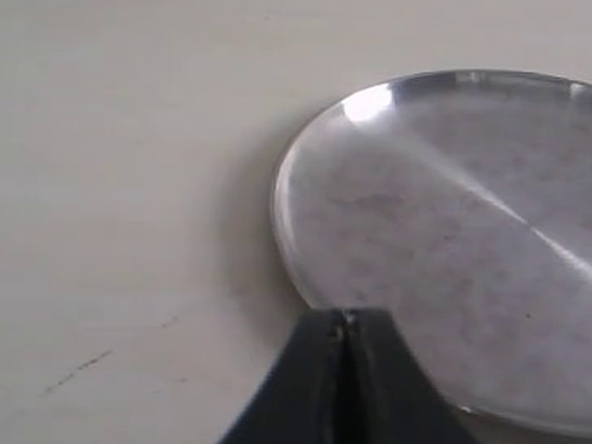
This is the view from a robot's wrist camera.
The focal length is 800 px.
[request] Taking 66 cm as the threshold, is point (573, 133) beyond it from the camera? Answer yes or no.
[reply] no
[request] Where along the depth axis is point (197, 400), counting from the camera (centimeters)? Digits only.
[reply] 32.5
[request] Judging by depth only, is point (528, 280) nearer to the viewer than point (441, 146)? Answer yes or no.
[reply] yes
[request] What distance separates point (336, 107) from the camera (centimeters)? Digits only.
[reply] 45.8
[request] I'd like the distance from the camera to point (535, 251). In centimeters, please. Digits only.
[reply] 38.9
[request] What distance is point (468, 279) from the camera at (centimeters)? Digits only.
[reply] 37.4
[request] How far is point (573, 133) from point (528, 280) (centimeters)? Digits only.
[reply] 13.0
